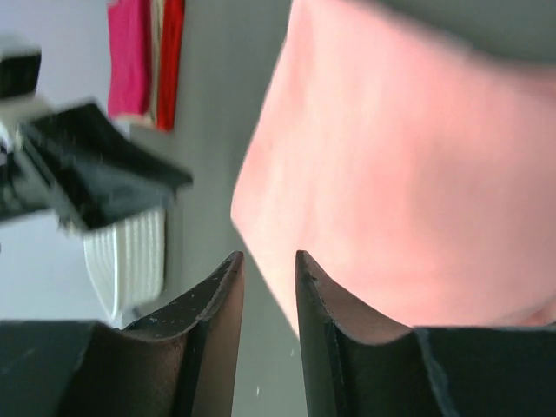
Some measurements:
Operator: What's nearer the camera in this picture, the spot at pixel (333, 78) or the spot at pixel (468, 363)? Use a full sentence.
Robot: Out of the spot at pixel (333, 78) and the spot at pixel (468, 363), closest to the camera is the spot at pixel (468, 363).
Operator: Work out how far the spot at pixel (393, 135) is from the camera's viewpoint. Use a full sentence.
Robot: The photo places the spot at pixel (393, 135) at a depth of 20 cm.
Operator: Not the pixel distance, the real one: how far is the spot at pixel (411, 263) from the spot at pixel (248, 335)? Use a full sentence.
Robot: The distance from the spot at pixel (411, 263) to the spot at pixel (248, 335) is 25 cm.
Operator: Depth estimate for the spot at pixel (82, 125), please. Use a full sentence.
Robot: Measured from the camera, the spot at pixel (82, 125) is 29 cm away.
Operator: hey which is further back, the spot at pixel (248, 335) or the spot at pixel (214, 293)
Use a full sentence.
Robot: Of the spot at pixel (248, 335) and the spot at pixel (214, 293), the more remote from the camera is the spot at pixel (248, 335).
Operator: How far is the spot at pixel (411, 263) from me, looking through this camera? Use a full sentence.
Robot: Judging by eye, the spot at pixel (411, 263) is 19 cm from the camera.
